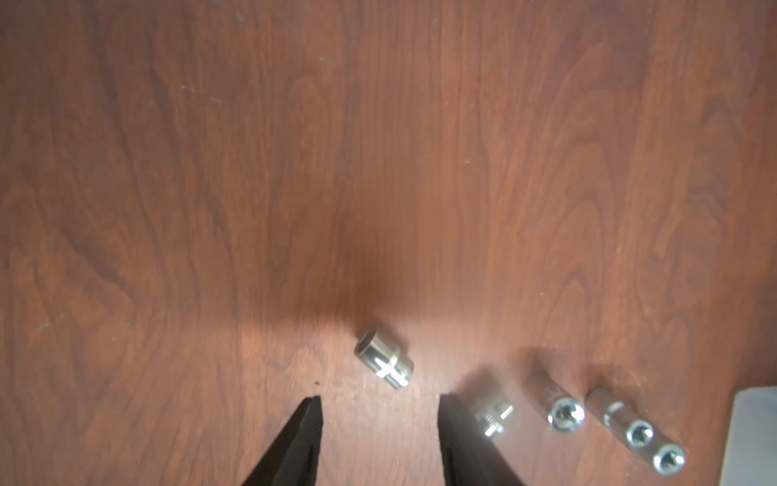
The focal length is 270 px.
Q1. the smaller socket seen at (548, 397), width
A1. About 1.5 cm.

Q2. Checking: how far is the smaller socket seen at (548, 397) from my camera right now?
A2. Its depth is about 13.0 cm.

